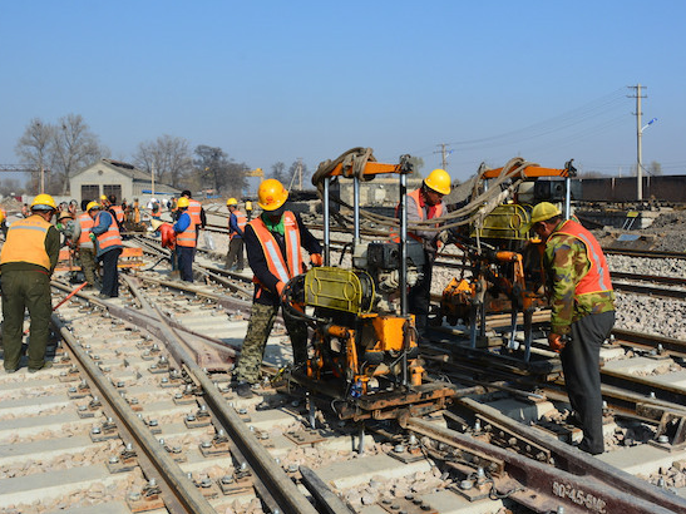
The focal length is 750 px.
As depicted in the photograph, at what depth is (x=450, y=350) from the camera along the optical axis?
23.8ft

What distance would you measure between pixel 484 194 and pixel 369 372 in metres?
1.68

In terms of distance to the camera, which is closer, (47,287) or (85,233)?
(47,287)

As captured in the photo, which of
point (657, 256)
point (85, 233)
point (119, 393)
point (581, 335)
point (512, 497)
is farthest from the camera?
point (657, 256)

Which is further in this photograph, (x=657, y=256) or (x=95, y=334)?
(x=657, y=256)

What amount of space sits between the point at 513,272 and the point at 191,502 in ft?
13.5

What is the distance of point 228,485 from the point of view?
419cm

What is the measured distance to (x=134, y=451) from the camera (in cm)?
477

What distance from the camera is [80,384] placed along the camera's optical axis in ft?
21.8

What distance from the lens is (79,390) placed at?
6515 millimetres

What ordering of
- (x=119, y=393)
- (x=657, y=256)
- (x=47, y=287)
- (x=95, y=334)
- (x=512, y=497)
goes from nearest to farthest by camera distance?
(x=512, y=497) < (x=119, y=393) < (x=47, y=287) < (x=95, y=334) < (x=657, y=256)

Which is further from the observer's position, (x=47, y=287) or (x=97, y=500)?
(x=47, y=287)

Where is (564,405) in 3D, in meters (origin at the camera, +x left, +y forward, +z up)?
(-1.74, 5.74, -1.17)

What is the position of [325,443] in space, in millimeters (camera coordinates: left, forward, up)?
(117, 5044, -1257)

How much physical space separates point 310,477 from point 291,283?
2073 millimetres

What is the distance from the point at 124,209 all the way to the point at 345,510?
2602cm

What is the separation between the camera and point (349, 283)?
201 inches

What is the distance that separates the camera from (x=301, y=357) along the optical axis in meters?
6.36

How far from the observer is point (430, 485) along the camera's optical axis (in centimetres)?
437

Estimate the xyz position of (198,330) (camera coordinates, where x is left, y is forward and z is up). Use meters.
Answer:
(1.77, 9.32, -0.90)

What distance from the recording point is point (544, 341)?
8.07m

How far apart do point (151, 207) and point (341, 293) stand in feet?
75.2

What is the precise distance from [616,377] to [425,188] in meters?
2.66
